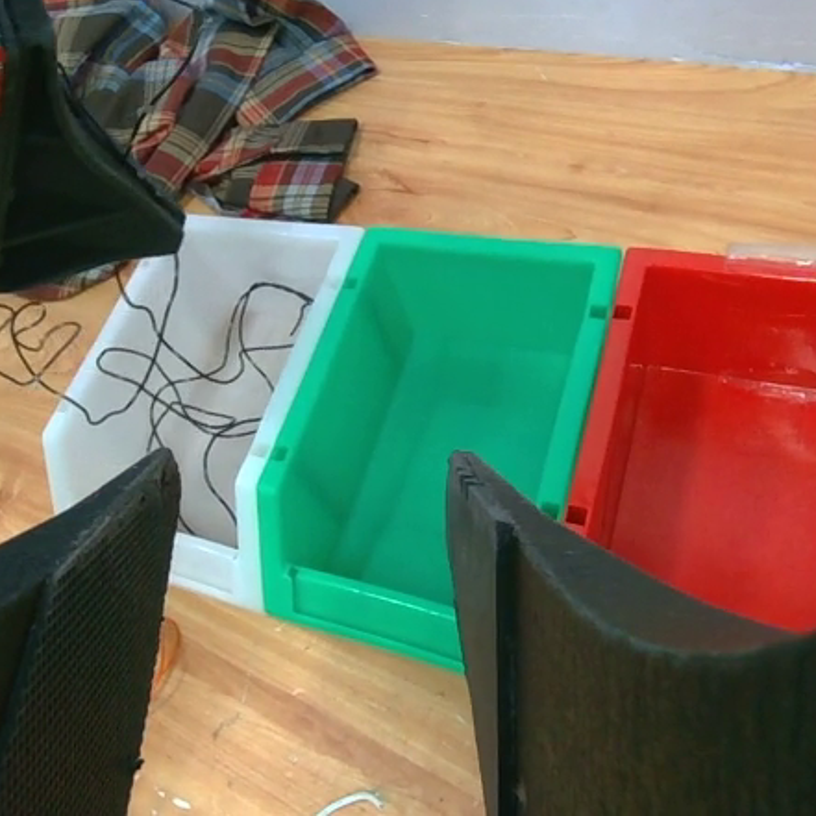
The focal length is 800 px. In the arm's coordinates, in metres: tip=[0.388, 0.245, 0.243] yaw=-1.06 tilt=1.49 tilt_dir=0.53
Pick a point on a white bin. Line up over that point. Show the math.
White bin: at (241, 252)
Where the gripper would land: (488, 723)
Gap right in the image ~ -0.099 m
Gap up in the image ~ 0.226 m
Image right, in the arm's axes = (cos(yaw), sin(yaw)) = (cos(-1.06), sin(-1.06)) = (0.489, -0.872)
Image up, in the arm's axes = (-sin(yaw), cos(yaw)) = (0.872, 0.489)
Move = gap right * image right + gap up * image up = -0.099 * (0.489, -0.872) + 0.226 * (0.872, 0.489) = (0.149, 0.197) m
Target = tip + move = (0.388, 0.245) + (0.149, 0.197) = (0.537, 0.442) m
Distance to move = sqrt(0.149**2 + 0.197**2) = 0.247 m
Already lined up (within 0.02 m)? 0.247 >= 0.02, so no
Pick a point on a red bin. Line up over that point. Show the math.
Red bin: at (770, 483)
Where the gripper would land: (488, 723)
Gap right in the image ~ 0.132 m
Gap up in the image ~ 0.088 m
Image right, in the arm's axes = (cos(yaw), sin(yaw)) = (cos(-1.06), sin(-1.06)) = (0.489, -0.872)
Image up, in the arm's axes = (-sin(yaw), cos(yaw)) = (0.872, 0.489)
Move = gap right * image right + gap up * image up = 0.132 * (0.489, -0.872) + 0.088 * (0.872, 0.489) = (0.141, -0.072) m
Target = tip + move = (0.388, 0.245) + (0.141, -0.072) = (0.529, 0.173) m
Distance to move = sqrt(0.141**2 + (-0.072)**2) = 0.158 m
Already lined up (within 0.02 m)? 0.158 >= 0.02, so no
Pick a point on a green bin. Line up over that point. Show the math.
Green bin: at (454, 363)
Where the gripper would land: (488, 723)
Gap right in the image ~ 0.001 m
Gap up in the image ~ 0.176 m
Image right, in the arm's axes = (cos(yaw), sin(yaw)) = (cos(-1.06), sin(-1.06)) = (0.489, -0.872)
Image up, in the arm's axes = (-sin(yaw), cos(yaw)) = (0.872, 0.489)
Move = gap right * image right + gap up * image up = 0.001 * (0.489, -0.872) + 0.176 * (0.872, 0.489) = (0.154, 0.085) m
Target = tip + move = (0.388, 0.245) + (0.154, 0.085) = (0.542, 0.330) m
Distance to move = sqrt(0.154**2 + 0.085**2) = 0.176 m
Already lined up (within 0.02 m)? 0.176 >= 0.02, so no
